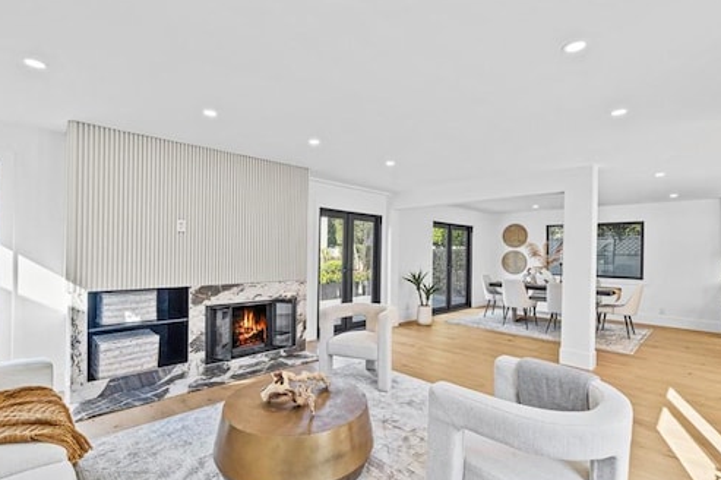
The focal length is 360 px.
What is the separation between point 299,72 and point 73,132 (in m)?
2.33

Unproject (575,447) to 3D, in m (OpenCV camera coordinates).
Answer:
(0.77, 0.74, 1.30)

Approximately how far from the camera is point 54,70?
7.36 ft

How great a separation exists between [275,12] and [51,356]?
11.9 ft

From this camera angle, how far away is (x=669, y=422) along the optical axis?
9.79 feet

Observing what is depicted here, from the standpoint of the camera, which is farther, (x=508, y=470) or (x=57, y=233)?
(x=57, y=233)

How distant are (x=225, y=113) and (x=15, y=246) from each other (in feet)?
7.48

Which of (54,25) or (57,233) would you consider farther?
(57,233)

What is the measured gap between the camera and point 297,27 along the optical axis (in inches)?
70.2

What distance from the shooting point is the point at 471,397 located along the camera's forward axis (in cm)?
153

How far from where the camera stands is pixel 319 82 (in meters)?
2.37

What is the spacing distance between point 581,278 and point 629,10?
3501 mm

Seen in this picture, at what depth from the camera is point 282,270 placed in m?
4.70

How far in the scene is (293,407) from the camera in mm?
2171

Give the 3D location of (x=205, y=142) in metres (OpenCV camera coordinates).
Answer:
(-1.63, -1.02, 3.81)

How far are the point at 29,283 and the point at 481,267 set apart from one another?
8.49 meters

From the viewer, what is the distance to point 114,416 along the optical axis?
289 cm

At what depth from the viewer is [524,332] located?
6.13 m

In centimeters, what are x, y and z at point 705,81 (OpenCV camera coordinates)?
(212, -97, 229)

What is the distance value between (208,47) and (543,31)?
173 centimetres

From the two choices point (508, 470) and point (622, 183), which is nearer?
point (508, 470)

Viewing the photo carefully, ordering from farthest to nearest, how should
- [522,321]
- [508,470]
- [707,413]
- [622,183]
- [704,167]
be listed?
[522,321] > [622,183] > [704,167] > [707,413] > [508,470]

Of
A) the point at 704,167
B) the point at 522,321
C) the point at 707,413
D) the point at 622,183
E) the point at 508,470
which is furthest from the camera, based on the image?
the point at 522,321
